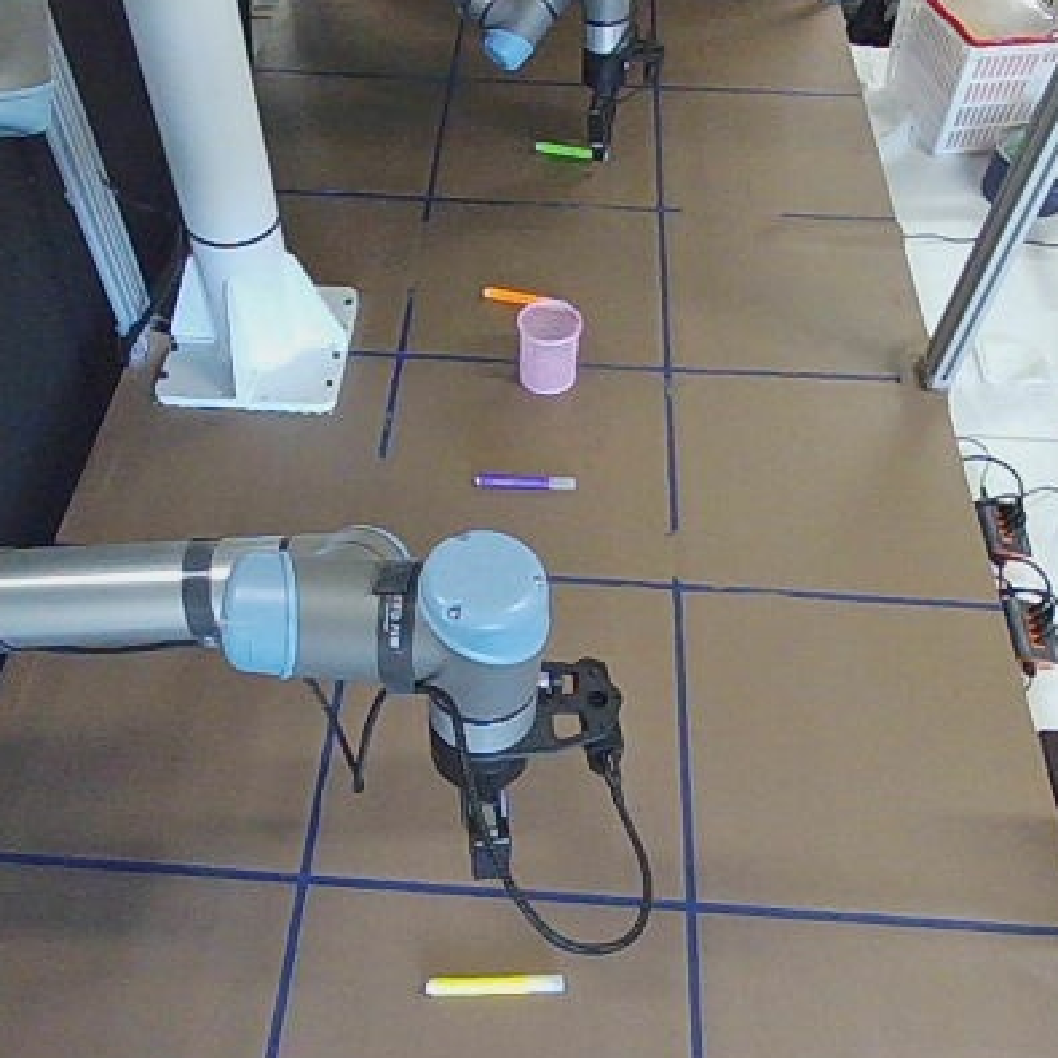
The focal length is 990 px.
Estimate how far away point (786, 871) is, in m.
1.03
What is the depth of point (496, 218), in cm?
168.3
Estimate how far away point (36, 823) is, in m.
1.06
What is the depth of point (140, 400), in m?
1.42
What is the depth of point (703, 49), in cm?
201.4
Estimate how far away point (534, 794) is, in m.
1.07
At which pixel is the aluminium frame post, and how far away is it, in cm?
(938, 368), 141.3 cm
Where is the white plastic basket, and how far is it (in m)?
(970, 52), 1.801 m
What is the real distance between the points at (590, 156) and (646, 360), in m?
0.53
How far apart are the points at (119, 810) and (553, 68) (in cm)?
165.4
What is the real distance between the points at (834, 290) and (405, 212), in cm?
72.1
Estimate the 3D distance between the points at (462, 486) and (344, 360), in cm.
29.4
